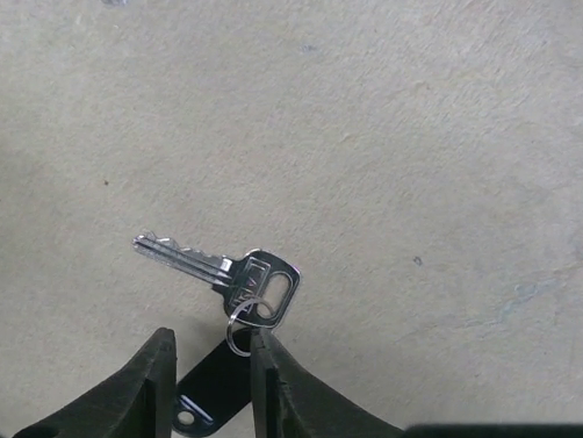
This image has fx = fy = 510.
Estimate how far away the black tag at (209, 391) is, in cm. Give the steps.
Actual span ~ 2.2 cm
Edges: (190, 372), (233, 416)
Apparent span = sqrt((233 - 190)**2 + (416 - 372)**2) = 62 px
Distance from the camera = focal length * actual span / apparent span = 510 * 2.2 / 62 = 18.1 cm
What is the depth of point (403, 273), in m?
0.158
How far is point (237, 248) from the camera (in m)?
0.158
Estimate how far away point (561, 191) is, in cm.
14.9
